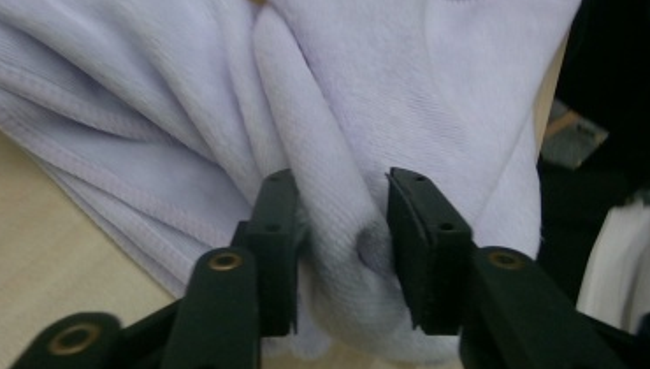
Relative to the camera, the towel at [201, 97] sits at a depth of 0.111 metres.
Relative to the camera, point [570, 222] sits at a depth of 0.291 metres.
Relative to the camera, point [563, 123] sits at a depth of 1.380 metres.
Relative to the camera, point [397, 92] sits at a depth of 0.135 metres.
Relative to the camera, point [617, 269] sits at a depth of 0.262 metres.
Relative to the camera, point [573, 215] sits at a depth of 0.296 metres.
